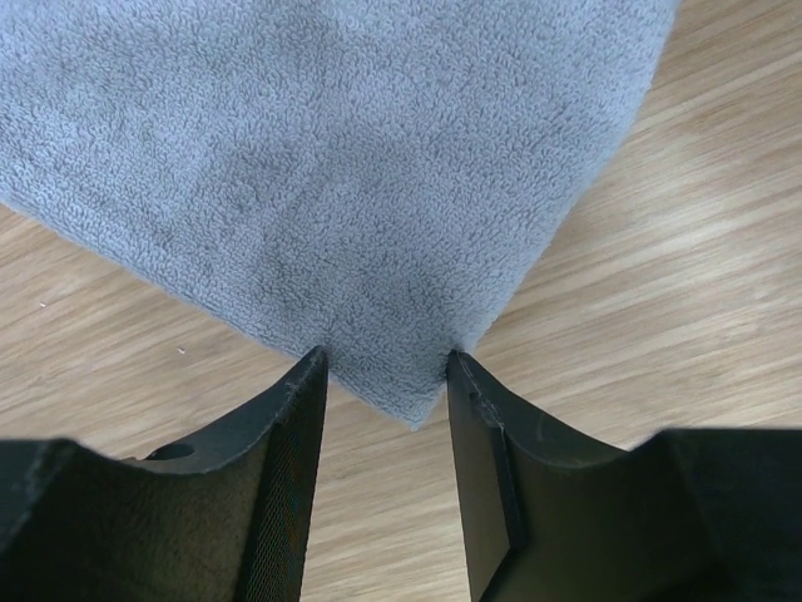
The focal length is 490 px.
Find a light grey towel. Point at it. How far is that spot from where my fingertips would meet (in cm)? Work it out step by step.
Where the fingertips would meet: pixel (391, 364), depth ≈ 14.9 cm
Light grey towel: pixel (346, 176), depth ≈ 13.6 cm
Ahead = object depth - fingertip depth = 13.6 - 14.9 = -1.3 cm
Right of the fingertips ≈ -1.2 cm
Down from the fingertips ≈ -5.4 cm
Distance = √(ahead² + right² + down²) = √((-1.3)² + (-1.2)² + (-5.4)²) = 5.7 cm
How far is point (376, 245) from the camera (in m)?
0.142
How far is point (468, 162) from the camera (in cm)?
13.2
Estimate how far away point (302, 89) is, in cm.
13.0
